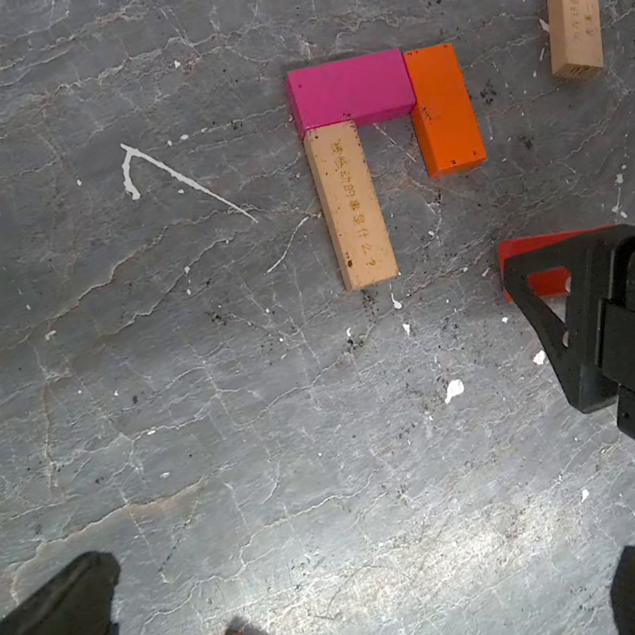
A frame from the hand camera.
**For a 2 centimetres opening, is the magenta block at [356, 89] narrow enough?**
no

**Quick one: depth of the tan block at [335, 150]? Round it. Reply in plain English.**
25 centimetres or so.

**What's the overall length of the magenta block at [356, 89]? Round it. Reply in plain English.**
Roughly 6 centimetres at its longest.

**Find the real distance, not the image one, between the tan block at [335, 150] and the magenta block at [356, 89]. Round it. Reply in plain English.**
Roughly 3 centimetres in a straight line.

